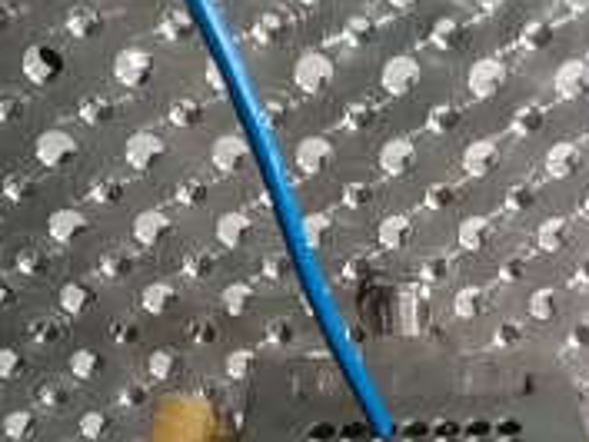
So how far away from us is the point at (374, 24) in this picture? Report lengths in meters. 0.227 m or so.
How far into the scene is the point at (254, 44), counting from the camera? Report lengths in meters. It's 0.231 m away.
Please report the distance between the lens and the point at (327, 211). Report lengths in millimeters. Around 247 mm.
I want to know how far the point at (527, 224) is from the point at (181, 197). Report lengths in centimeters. Roughly 8.5 cm in a straight line.
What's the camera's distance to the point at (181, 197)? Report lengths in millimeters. I'd estimate 248 mm.
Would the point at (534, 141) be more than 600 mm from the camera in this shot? No.
